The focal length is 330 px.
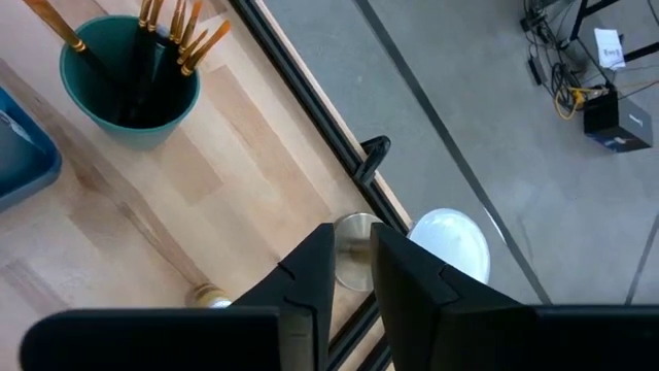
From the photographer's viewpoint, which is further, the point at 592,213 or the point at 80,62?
the point at 592,213

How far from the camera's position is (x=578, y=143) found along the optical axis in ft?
7.834

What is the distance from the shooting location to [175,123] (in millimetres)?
242

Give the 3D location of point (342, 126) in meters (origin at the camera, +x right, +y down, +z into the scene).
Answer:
(0.019, -0.075, 0.444)

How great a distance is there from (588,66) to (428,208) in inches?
81.14

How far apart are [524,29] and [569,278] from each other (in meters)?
1.674

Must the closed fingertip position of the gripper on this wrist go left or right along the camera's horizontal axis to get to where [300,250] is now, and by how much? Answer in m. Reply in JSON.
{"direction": "left", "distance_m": 0.018}

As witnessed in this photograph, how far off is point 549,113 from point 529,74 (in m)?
0.304

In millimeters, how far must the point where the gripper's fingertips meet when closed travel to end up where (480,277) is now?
245

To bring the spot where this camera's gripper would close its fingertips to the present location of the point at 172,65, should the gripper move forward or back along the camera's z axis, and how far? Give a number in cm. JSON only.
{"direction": "forward", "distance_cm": 15.2}

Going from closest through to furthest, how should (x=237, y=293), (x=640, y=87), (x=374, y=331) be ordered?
(x=237, y=293) < (x=374, y=331) < (x=640, y=87)

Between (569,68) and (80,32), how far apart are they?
10.032 feet

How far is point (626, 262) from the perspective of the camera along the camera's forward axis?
2465mm

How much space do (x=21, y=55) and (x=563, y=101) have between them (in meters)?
2.886

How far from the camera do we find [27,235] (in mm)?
288

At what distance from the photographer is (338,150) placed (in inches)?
17.32

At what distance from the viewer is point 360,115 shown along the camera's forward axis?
60.25 inches

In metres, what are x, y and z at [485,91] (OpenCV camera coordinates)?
(0.936, -0.544, 1.984)

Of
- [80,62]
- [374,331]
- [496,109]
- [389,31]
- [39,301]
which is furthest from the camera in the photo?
[496,109]

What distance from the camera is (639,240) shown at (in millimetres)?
2616

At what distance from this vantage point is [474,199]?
1809 millimetres

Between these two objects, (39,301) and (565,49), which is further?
(565,49)

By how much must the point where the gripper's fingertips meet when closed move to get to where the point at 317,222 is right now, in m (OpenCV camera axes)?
(-0.024, 0.031, 0.313)

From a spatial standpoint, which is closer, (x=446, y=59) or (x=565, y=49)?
(x=446, y=59)

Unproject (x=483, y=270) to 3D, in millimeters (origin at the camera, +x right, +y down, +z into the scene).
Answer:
(143, 81, 308)

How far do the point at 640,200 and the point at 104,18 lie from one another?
371.2 centimetres

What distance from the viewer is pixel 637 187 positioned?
2738 mm
